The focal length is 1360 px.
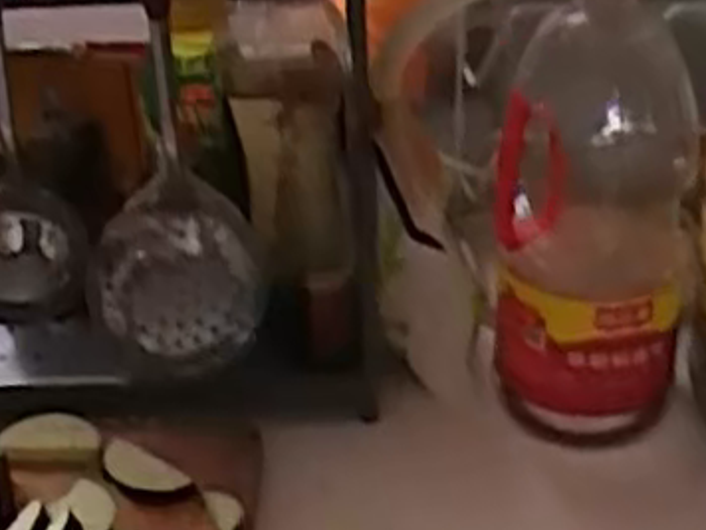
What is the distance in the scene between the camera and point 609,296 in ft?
2.61

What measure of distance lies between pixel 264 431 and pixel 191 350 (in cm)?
7.4

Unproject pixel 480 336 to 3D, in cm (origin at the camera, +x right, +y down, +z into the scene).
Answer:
(8.0, 4.4, 86.4)

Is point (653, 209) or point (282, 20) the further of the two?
point (282, 20)

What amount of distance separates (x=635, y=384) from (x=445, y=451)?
12.6 centimetres

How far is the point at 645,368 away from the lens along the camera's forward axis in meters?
0.83

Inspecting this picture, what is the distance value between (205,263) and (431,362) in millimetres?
157

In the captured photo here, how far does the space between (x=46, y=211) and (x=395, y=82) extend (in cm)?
27.7

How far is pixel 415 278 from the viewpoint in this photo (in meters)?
0.82

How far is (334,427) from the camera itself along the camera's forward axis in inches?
33.88

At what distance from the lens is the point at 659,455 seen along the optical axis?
0.85 m

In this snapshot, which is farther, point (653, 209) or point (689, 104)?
point (689, 104)

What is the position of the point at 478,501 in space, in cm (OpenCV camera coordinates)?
(7.8, 14.6, 86.5)

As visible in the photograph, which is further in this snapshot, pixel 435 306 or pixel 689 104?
pixel 689 104

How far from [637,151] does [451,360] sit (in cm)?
21.6

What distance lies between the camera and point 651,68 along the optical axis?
0.90 metres

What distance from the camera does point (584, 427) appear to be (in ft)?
2.84

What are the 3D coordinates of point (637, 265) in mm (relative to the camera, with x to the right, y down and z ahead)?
(164, -1, 799)

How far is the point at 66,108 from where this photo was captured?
37.57 inches

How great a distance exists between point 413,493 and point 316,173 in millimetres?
210

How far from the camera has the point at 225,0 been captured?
2.846 feet
